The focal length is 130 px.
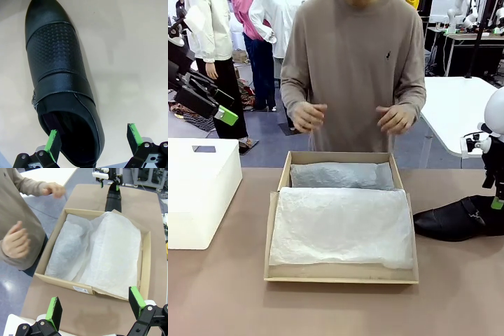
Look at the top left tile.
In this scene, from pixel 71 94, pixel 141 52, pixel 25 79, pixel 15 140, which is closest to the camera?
pixel 71 94

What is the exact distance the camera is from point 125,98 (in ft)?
0.731

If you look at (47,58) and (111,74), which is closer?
(47,58)

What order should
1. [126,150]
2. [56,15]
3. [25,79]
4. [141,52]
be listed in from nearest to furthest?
1. [56,15]
2. [141,52]
3. [25,79]
4. [126,150]

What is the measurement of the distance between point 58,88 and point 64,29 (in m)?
0.081

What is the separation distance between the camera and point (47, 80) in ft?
0.445

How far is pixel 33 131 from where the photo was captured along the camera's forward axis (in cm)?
26.1

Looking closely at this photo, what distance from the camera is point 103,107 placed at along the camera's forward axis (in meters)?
0.231

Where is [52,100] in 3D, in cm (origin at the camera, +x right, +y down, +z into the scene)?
(-3.2, 1.6, 12.4)

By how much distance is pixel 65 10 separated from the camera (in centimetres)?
19.1

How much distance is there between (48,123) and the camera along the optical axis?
0.152 m

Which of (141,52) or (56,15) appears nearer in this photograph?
(56,15)

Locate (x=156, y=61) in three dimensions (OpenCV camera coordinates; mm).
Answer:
(130, -41, 201)

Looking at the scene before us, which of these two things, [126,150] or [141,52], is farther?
[126,150]

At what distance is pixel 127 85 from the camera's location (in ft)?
0.710

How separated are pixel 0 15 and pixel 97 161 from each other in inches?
15.49

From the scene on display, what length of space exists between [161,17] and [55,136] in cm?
24.8

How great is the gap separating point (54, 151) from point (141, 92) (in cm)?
18.1

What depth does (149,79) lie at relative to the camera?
21.0 centimetres

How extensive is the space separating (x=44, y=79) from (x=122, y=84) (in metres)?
0.136

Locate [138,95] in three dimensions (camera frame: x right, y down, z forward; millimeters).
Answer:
(99, 21, 220)

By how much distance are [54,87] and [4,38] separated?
7.17 inches

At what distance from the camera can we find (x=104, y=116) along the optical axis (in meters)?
0.235
